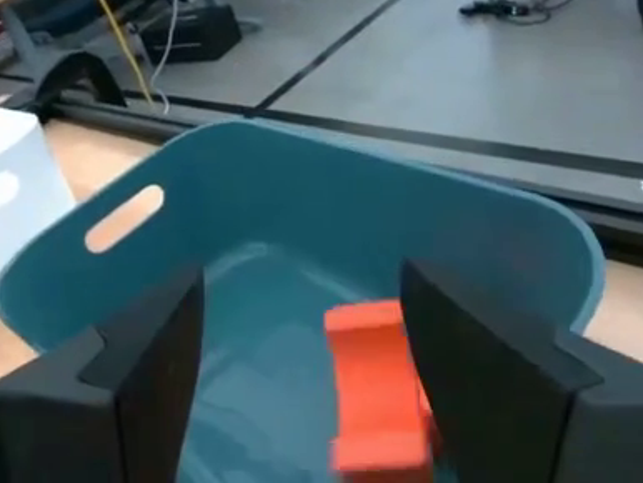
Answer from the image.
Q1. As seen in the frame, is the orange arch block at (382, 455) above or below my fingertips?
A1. Below.

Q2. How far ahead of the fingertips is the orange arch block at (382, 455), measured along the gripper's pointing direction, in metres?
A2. 0.034 metres.

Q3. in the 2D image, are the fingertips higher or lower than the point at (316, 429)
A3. Higher.

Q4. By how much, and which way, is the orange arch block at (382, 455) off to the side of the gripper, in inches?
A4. 1.3 inches to the right.

